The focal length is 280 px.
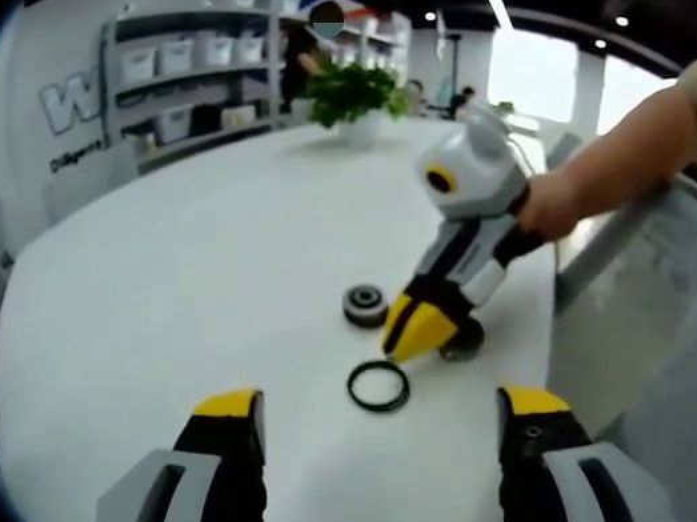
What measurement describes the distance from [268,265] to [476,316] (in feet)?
0.790

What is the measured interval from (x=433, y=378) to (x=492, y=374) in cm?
5.1

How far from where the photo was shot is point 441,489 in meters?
0.129

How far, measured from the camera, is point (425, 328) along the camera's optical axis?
0.186 metres

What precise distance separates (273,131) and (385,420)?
8.672ft

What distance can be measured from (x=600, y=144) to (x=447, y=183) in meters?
0.166

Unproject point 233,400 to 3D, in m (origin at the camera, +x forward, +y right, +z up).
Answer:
(0.096, -0.046, -0.054)

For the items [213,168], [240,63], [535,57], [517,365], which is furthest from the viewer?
[535,57]

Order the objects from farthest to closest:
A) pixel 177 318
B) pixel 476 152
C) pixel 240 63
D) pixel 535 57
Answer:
pixel 535 57, pixel 240 63, pixel 177 318, pixel 476 152

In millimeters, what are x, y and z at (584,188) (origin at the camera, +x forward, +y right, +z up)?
(177, 202, 64)

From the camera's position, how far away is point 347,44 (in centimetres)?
281.1

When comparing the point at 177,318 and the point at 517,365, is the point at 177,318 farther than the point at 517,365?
Yes

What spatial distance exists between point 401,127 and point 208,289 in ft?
4.105

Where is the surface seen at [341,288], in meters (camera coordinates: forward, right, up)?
(0.298, -0.007, -0.029)

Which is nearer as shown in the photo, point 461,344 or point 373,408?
point 373,408

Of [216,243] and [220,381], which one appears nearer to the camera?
[220,381]

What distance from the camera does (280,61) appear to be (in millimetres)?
2026

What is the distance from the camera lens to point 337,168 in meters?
0.665

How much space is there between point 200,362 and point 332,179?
471 millimetres

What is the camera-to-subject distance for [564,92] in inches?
124.96

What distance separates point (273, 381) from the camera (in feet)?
0.676

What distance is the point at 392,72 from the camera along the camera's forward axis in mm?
767

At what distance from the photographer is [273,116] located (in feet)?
7.544
